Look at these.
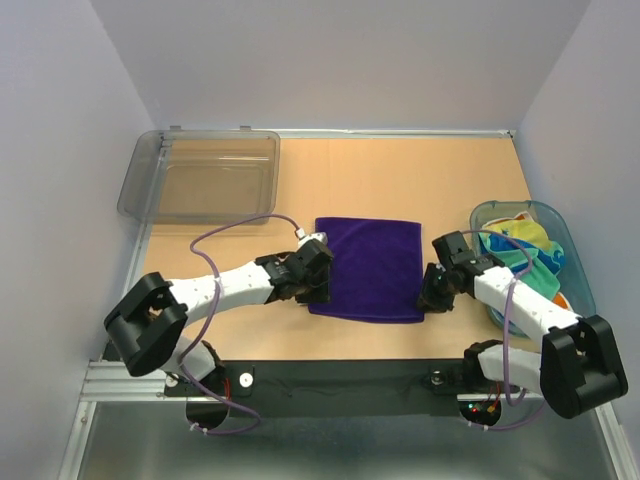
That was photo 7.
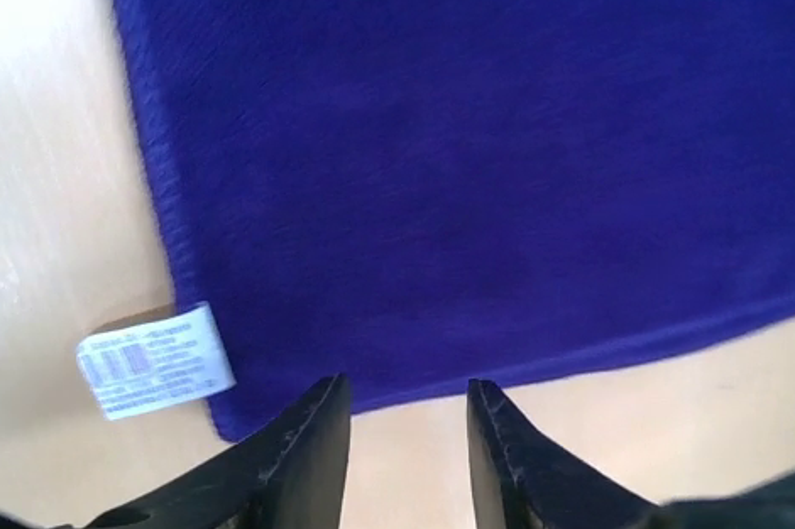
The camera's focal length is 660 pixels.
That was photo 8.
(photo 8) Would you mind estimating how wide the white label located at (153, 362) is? Looks like 0.9 inches.
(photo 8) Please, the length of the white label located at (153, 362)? Best guess, 1.3 inches.
